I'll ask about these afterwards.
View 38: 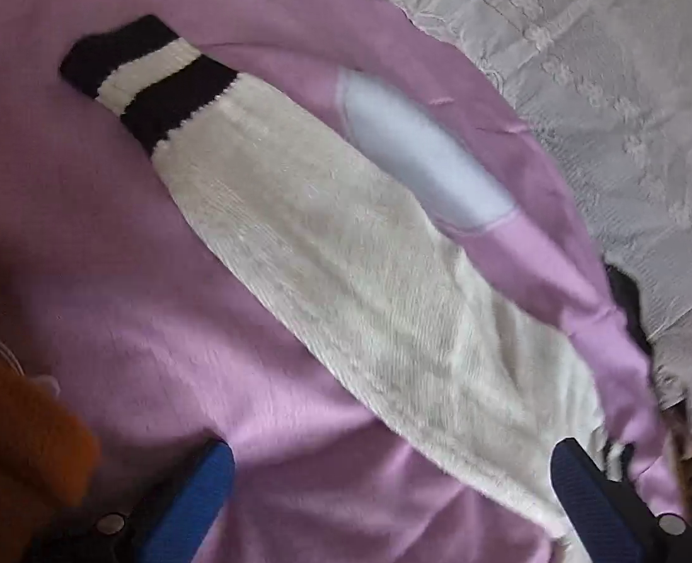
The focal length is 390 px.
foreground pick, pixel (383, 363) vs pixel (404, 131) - Pixel (383, 363)
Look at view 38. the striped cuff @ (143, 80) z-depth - 124 millimetres
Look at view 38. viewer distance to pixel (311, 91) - 190 millimetres
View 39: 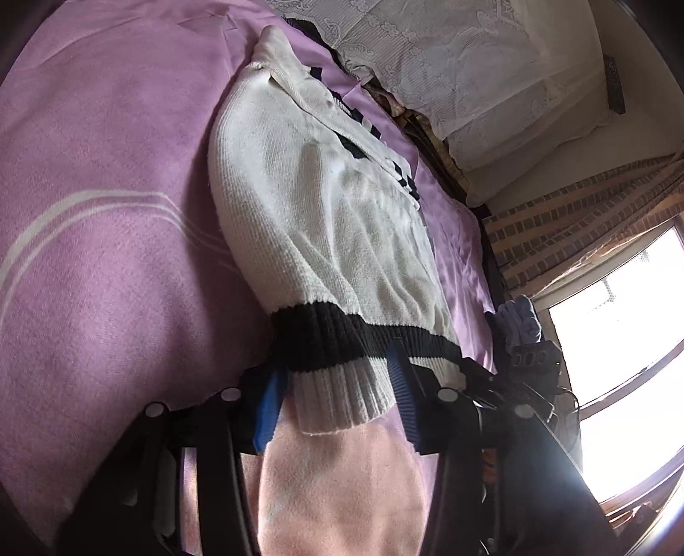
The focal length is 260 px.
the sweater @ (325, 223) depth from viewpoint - 165 millimetres
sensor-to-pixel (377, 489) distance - 107 millimetres
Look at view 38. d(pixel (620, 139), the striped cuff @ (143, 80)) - 583 millimetres
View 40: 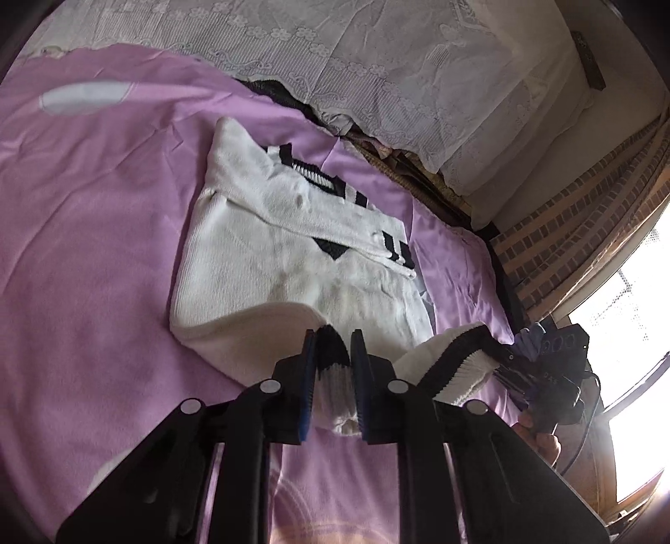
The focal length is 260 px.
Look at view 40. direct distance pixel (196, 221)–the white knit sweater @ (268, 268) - 76 millimetres
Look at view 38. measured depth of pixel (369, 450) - 118 millimetres
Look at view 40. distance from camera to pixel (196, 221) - 192 millimetres
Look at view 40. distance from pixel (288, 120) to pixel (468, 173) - 633 millimetres
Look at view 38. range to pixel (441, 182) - 229 millimetres
